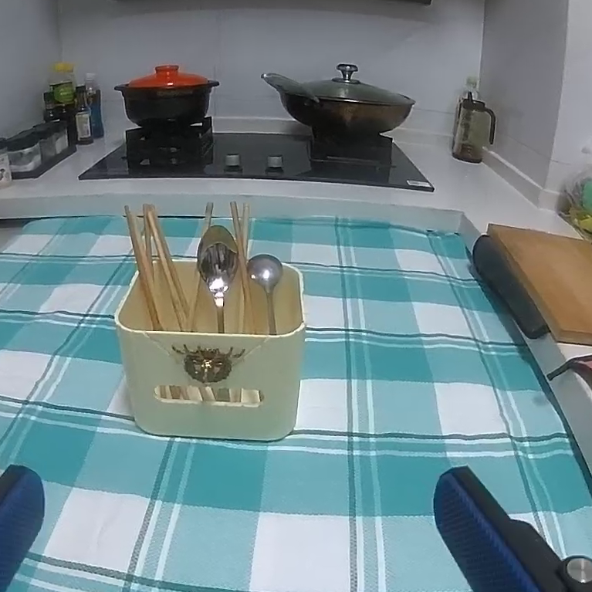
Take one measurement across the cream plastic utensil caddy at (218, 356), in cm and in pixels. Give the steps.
True size ≈ 15.5 cm
Edges: (123, 362), (302, 351)
Size in pixels = √((302 - 123)² + (362 - 351)²) = 179 px
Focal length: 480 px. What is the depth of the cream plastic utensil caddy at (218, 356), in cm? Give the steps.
Depth = focal length × true size / size in pixels = 480 × 15.5 / 179 = 41.6 cm
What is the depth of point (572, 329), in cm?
44.7
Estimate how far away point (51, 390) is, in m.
0.50
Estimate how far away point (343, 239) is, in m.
0.80
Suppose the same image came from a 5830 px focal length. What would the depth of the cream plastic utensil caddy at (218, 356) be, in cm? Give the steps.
Depth = focal length × true size / size in pixels = 5830 × 15.5 / 179 = 504.8 cm
